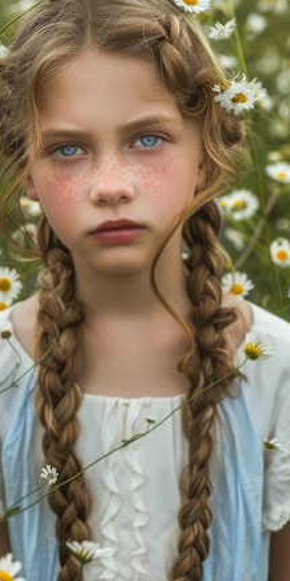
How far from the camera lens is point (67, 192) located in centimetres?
120

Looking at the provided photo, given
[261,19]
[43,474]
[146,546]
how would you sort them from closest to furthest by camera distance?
[43,474]
[146,546]
[261,19]

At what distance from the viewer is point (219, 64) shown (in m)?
1.32

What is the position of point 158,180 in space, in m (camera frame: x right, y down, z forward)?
(0.01, -0.11, 1.20)

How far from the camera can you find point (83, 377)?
4.38ft

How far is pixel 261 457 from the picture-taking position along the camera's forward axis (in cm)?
133

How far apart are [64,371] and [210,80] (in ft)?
1.12

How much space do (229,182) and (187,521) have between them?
405 mm

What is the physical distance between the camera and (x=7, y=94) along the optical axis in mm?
1299

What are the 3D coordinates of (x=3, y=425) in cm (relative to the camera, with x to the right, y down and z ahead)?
(-16, 15, 136)

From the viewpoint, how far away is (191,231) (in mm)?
1373

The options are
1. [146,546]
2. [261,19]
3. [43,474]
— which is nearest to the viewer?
[43,474]

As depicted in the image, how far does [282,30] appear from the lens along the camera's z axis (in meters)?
3.02

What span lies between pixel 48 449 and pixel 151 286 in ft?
0.67

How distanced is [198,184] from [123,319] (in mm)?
166

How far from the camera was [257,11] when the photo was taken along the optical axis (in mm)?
2724

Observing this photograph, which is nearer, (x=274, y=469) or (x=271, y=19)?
(x=274, y=469)

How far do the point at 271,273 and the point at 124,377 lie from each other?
12.4 inches

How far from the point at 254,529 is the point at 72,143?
1.52ft

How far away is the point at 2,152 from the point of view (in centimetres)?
134

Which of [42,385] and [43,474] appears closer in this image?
[43,474]

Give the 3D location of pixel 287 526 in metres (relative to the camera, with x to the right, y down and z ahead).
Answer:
(0.16, 0.27, 1.39)

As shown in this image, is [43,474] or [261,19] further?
[261,19]
